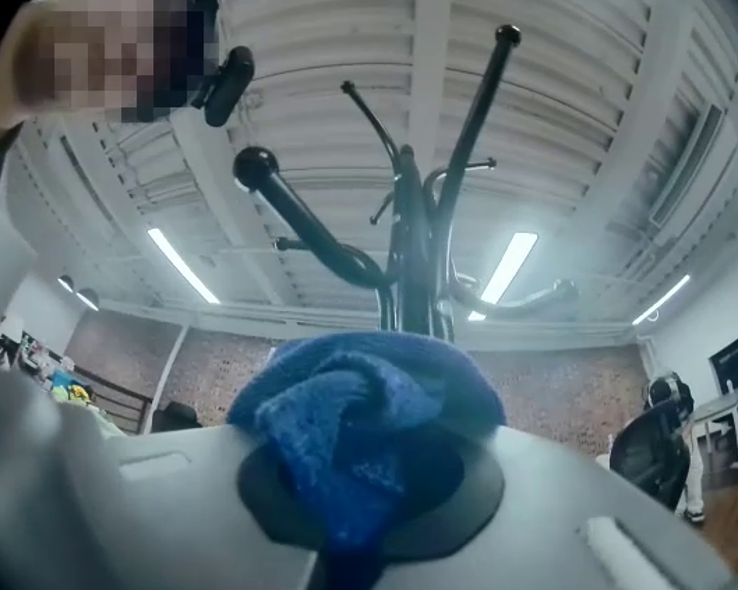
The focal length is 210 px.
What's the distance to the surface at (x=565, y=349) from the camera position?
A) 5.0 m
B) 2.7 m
B
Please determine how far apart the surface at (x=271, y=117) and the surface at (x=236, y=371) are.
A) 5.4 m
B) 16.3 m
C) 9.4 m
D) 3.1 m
D
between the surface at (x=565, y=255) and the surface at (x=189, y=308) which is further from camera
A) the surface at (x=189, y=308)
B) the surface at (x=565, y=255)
A
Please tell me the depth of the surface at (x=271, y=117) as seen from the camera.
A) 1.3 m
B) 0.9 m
A
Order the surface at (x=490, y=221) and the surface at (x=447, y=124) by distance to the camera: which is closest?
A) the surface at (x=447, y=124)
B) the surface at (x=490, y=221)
A
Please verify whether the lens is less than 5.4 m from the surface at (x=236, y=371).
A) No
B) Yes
B
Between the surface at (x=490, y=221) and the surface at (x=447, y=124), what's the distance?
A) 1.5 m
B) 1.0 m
B
